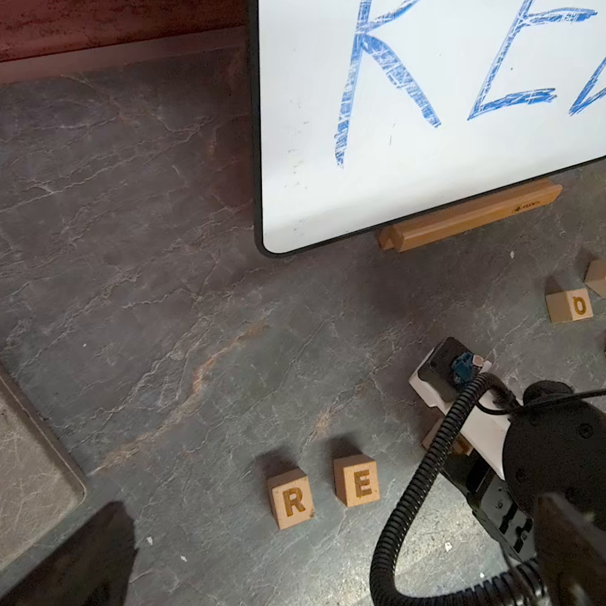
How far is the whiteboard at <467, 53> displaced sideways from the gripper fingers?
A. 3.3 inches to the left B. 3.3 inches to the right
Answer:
B.
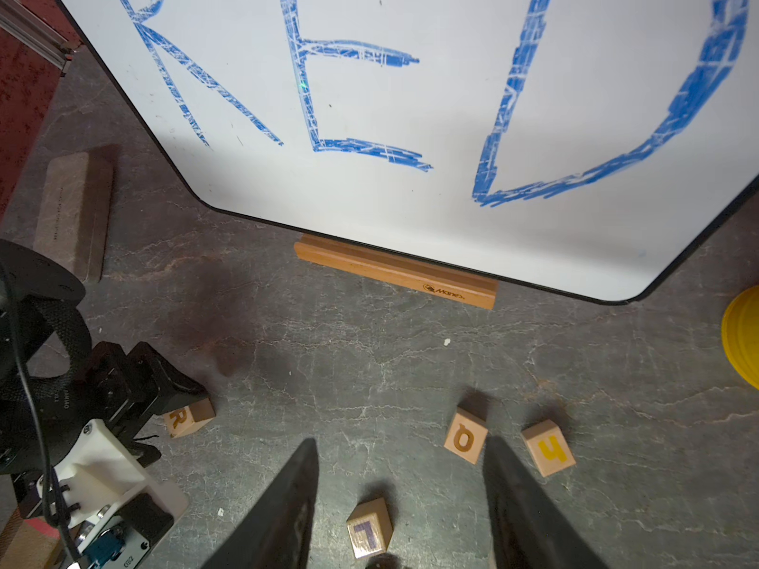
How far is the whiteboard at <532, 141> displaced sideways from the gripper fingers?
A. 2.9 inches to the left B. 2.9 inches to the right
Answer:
B.
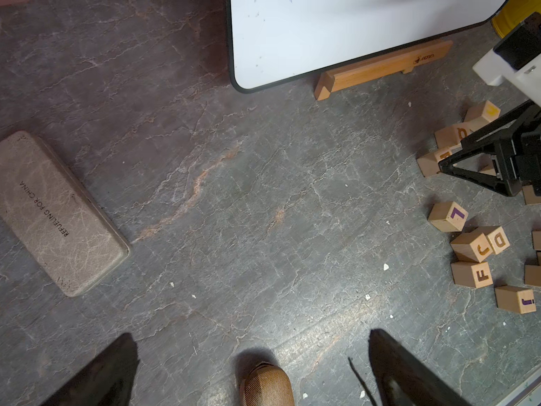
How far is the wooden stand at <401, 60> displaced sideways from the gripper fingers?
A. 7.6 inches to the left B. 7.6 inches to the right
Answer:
B.
